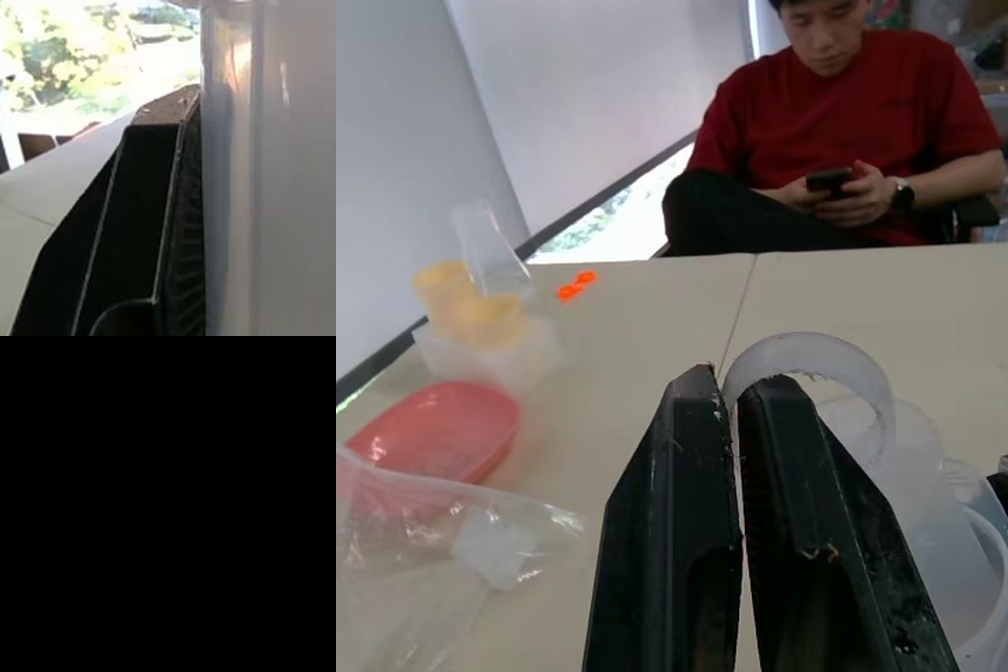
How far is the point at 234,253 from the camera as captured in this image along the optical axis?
3.17 inches

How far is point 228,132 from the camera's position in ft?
0.260

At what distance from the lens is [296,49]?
7.3 centimetres

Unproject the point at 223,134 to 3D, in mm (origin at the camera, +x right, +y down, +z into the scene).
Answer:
(7, -4, 80)

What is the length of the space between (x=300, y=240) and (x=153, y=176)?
0.68 inches

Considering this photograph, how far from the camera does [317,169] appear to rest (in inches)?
2.91

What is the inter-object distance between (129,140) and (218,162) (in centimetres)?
1.1

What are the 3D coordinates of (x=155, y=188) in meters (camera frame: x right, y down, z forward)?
(-0.001, 0.002, 0.074)

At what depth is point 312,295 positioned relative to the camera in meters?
0.077

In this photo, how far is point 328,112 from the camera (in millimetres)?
73

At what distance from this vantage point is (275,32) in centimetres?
7.4

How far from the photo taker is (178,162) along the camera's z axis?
0.255 ft

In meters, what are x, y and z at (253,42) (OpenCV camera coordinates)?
(0.010, -0.014, 0.076)

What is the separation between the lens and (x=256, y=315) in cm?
8.0
